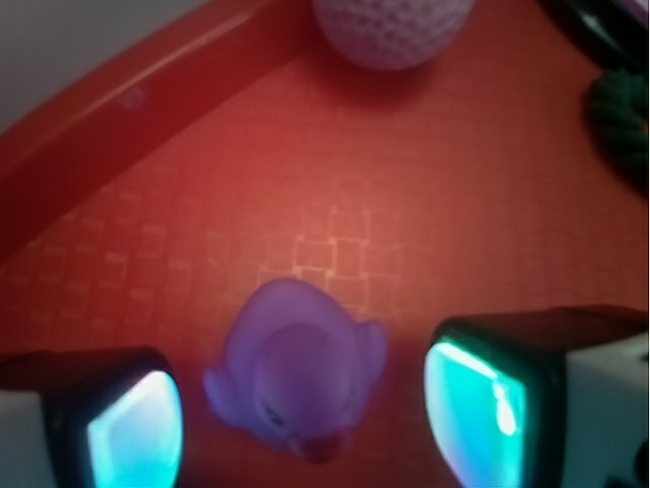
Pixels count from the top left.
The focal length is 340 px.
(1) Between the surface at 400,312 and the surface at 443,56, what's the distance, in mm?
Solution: around 77 mm
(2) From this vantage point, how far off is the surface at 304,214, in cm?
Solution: around 8.3 cm
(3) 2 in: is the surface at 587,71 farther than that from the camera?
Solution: yes
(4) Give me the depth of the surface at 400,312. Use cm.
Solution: around 8.0 cm
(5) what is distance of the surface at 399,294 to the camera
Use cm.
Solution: around 8.1 cm
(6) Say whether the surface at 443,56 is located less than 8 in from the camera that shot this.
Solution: yes
